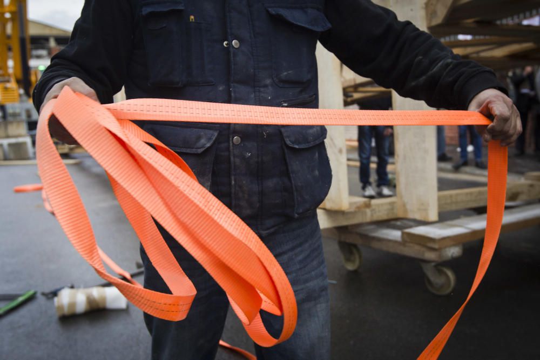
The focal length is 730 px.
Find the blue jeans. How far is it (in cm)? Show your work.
Pixel: (215, 301)
Opposite edges: (147, 326), (326, 280)
Size in the image = √((326 − 147)² + (326 − 280)²) = 185 px
Physical size ≈ 51.4 cm
Depth = focal length × physical size ÷ size in the image = 730 × 51.4 ÷ 185 = 202.8 cm
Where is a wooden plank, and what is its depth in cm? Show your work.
Pixel: (333, 132)
Opposite edges: (319, 43), (340, 208)
Size in the image = √((340 − 319)² + (208 − 43)²) = 166 px
Physical size ≈ 72.5 cm
Depth = focal length × physical size ÷ size in the image = 730 × 72.5 ÷ 166 = 318.8 cm
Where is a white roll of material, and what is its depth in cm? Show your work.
Pixel: (88, 300)
Opposite edges: (54, 302), (125, 297)
Size in the image = √((125 − 54)² + (302 − 297)²) = 71 px
Physical size ≈ 33.1 cm
Depth = focal length × physical size ÷ size in the image = 730 × 33.1 ÷ 71 = 340.3 cm
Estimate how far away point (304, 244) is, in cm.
205.4
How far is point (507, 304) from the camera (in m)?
3.239
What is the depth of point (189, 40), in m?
1.943
